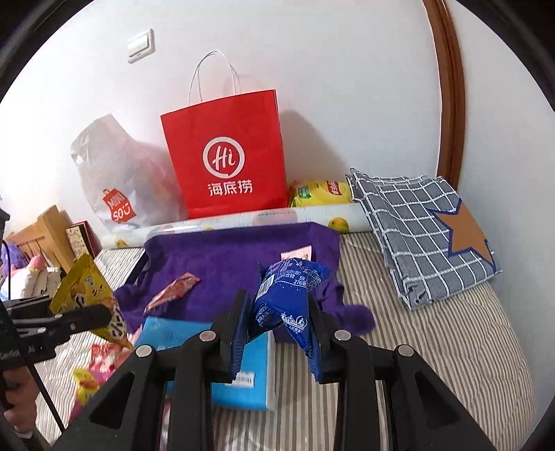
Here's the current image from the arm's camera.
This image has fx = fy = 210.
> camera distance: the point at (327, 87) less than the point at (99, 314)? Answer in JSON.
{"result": false}
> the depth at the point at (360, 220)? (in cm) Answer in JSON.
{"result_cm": 38.3}
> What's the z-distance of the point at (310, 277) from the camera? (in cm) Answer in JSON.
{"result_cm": 10.8}
